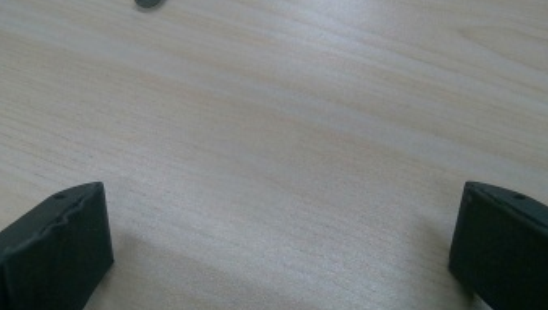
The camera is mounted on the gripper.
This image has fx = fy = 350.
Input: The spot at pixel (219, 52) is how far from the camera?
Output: 0.135 meters
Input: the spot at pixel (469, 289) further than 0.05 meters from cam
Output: Yes
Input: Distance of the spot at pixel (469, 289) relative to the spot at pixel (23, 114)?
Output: 0.151 meters
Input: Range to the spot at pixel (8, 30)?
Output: 0.134 meters
